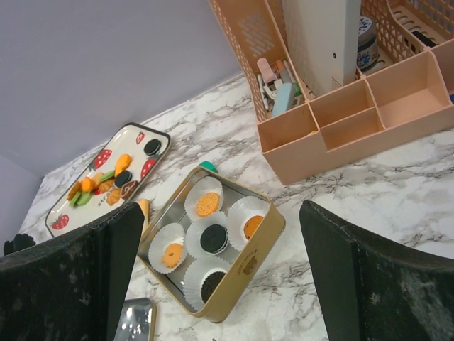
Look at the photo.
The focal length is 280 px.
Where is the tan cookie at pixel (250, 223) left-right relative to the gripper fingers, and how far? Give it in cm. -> right 3.8
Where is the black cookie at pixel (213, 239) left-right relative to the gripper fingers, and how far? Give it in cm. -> left 1.8
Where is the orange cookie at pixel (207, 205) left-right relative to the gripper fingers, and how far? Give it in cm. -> left 3.1
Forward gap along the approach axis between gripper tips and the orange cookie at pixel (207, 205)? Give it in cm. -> 18.5
